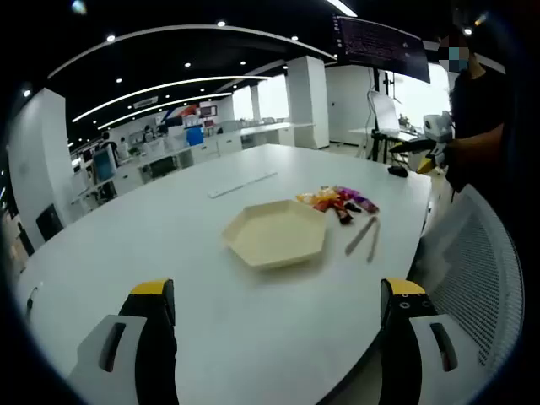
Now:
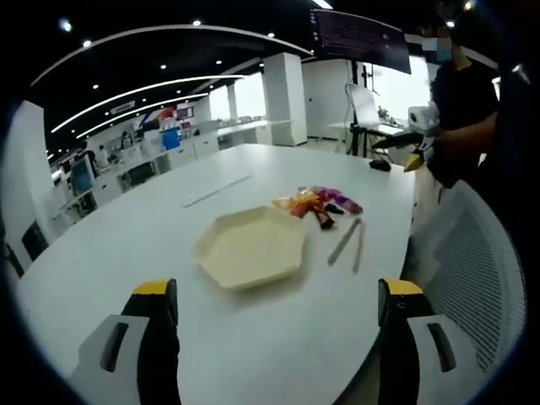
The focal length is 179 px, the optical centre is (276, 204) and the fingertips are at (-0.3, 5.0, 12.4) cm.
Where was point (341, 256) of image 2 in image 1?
[357, 248]
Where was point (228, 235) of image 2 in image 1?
[255, 224]
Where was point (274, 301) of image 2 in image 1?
[296, 281]
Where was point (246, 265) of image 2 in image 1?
[272, 249]
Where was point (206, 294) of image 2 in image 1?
[232, 273]
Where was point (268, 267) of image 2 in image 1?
[292, 252]
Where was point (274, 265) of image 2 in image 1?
[297, 250]
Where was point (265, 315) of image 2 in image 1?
[287, 292]
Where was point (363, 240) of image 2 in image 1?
[377, 236]
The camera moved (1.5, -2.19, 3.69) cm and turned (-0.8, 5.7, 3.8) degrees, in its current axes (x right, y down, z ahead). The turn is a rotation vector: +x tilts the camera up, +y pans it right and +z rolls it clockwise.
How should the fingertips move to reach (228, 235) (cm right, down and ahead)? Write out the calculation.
Same point in image 1: (255, 224)
Lens distortion: too large to triangulate
Depth ≈ 37.1 cm
Right of the camera ≈ -10.4 cm
Down from the camera ≈ 6.7 cm
From the fingertips = (right, down, depth) - fingertips = (-10.4, 6.7, 37.1) - (-0.3, 5.0, 12.4) = (-10.1, 1.7, 24.7) cm
Would the fingertips close on that exact spot? no
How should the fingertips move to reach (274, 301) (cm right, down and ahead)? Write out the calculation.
Same point in image 1: (296, 281)
Lens distortion: too large to triangulate
Depth ≈ 23.3 cm
Right of the camera ≈ -0.3 cm
Down from the camera ≈ 14.2 cm
From the fingertips = (right, down, depth) - fingertips = (-0.3, 14.2, 23.3) - (-0.3, 5.0, 12.4) = (0.0, 9.2, 10.9) cm
Would the fingertips close on that exact spot? no
